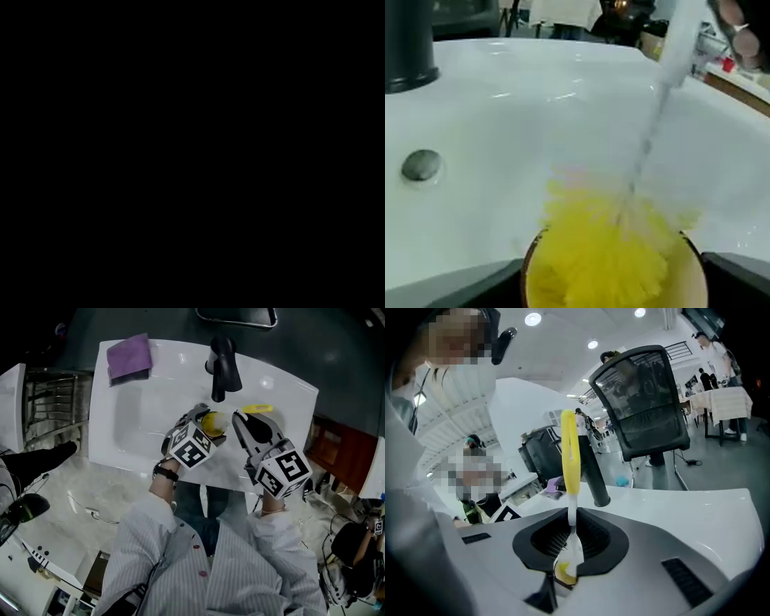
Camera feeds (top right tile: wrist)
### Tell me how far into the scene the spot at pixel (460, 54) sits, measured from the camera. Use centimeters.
15.9 centimeters.

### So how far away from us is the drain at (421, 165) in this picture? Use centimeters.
9.7 centimeters.

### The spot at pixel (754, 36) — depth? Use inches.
2.7 inches.

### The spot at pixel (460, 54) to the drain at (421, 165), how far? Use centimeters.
10.8 centimeters.

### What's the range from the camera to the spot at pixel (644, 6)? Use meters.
2.971 meters.

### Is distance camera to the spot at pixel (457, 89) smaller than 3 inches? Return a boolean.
False

